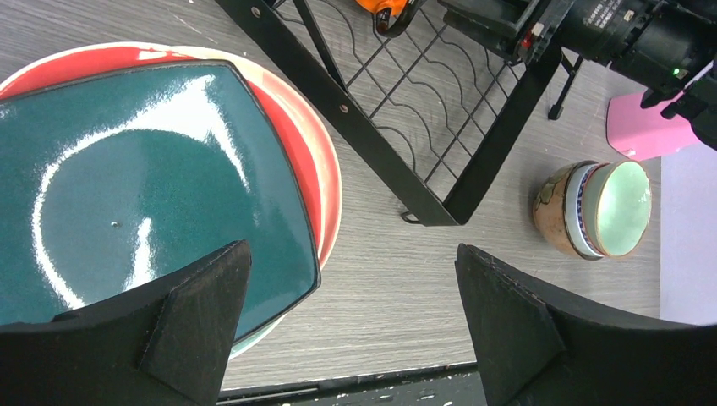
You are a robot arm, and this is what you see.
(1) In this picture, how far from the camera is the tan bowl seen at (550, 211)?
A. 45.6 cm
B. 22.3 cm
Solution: A
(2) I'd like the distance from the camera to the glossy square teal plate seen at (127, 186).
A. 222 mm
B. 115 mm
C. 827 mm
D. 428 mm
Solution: A
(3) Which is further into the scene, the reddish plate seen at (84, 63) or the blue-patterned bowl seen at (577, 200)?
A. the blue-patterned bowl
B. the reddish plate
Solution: A
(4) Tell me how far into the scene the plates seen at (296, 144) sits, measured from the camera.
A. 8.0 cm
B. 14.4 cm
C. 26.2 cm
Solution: C
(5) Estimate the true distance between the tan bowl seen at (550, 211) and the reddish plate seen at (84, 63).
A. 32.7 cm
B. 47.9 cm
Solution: B
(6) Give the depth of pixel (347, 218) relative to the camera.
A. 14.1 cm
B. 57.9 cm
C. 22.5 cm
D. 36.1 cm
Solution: D
